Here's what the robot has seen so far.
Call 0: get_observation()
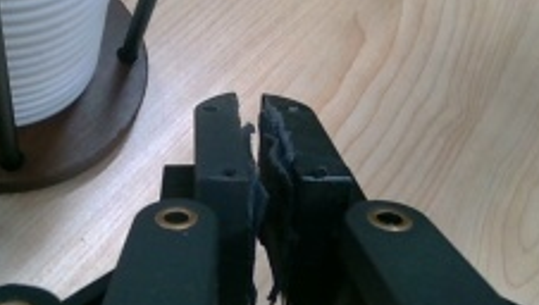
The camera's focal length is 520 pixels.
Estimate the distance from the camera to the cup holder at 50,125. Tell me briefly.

18.0 cm from the camera.

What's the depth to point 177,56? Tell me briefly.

23.1 cm, roughly.

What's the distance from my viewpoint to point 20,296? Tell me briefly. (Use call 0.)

Around 5.8 cm.

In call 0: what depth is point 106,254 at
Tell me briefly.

18.0 cm or so.

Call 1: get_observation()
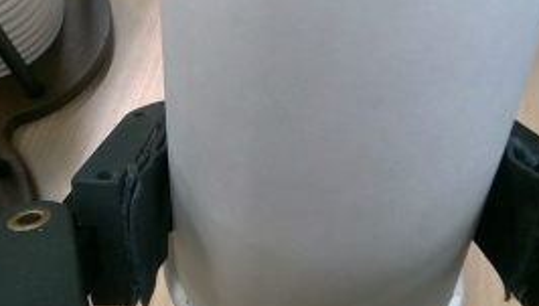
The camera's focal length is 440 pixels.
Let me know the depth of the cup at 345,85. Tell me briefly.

Around 5.3 cm.

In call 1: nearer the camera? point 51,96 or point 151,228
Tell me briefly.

Looks like point 151,228.

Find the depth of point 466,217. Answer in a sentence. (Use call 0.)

I'd say 25.2 cm.

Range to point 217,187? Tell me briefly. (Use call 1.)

Depth: 6.8 cm.

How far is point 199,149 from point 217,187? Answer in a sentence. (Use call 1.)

They're about 0.7 cm apart.

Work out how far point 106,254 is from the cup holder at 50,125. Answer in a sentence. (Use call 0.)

It's about 5.1 cm.

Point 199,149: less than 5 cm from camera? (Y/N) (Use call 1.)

N.

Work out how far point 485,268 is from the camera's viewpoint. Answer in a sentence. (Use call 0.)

The camera is 24.4 cm from point 485,268.

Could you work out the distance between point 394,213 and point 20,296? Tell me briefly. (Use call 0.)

Looks like 5.0 cm.

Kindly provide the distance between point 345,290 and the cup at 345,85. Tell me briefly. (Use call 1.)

Roughly 3.5 cm.

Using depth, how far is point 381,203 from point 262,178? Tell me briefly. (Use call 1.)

Around 1.7 cm.

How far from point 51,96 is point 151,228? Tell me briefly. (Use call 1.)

Somewhere around 14.3 cm.

